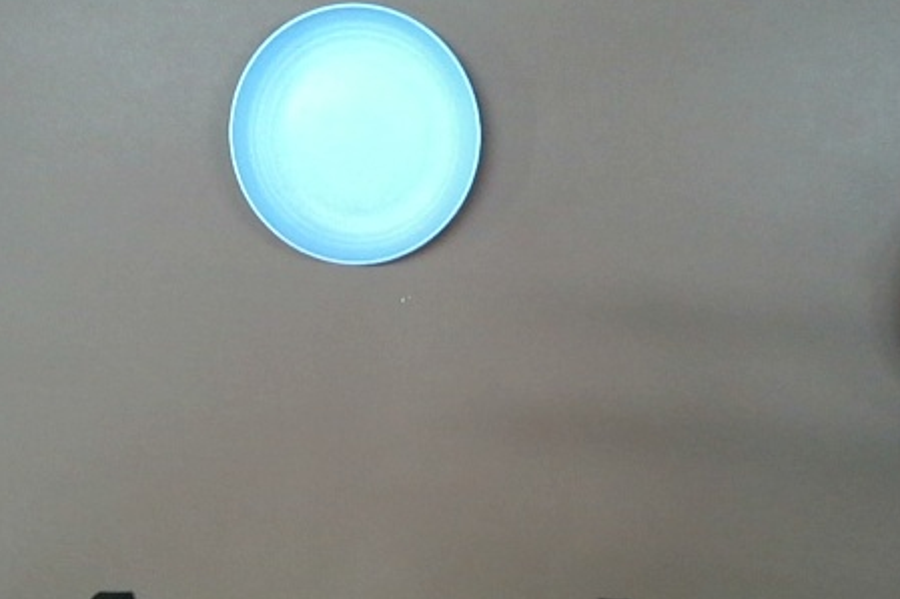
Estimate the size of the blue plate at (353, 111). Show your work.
Physical span ≈ 20.0 cm
Edge pixels: (354, 5), (354, 263)
Span in pixels = 263 - 5 = 258 px
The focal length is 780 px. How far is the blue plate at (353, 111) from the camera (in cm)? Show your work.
Distance from the camera = focal length * physical span / span in pixels = 780 * 20.0 / 258 = 60.5 cm
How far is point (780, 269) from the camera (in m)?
0.64
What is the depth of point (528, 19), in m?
0.60
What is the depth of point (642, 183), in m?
0.63
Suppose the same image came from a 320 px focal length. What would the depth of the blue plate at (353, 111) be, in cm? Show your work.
Distance from the camera = focal length * physical span / span in pixels = 320 * 20.0 / 258 = 24.8 cm
